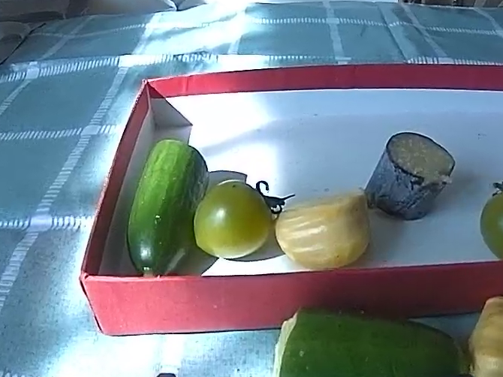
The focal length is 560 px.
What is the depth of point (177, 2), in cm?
54.9
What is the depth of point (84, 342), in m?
0.220
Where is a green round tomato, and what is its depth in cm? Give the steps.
Position in the image: (231, 219)
Edges: (194, 235), (267, 206)
Apparent size = sqrt((267 - 194)^2 + (235 - 206)^2) = 79 px
Physical size: about 3.4 cm
Distance = focal length * physical size / apparent size = 560 * 3.4 / 79 = 24.1 cm
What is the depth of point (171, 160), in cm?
26.0
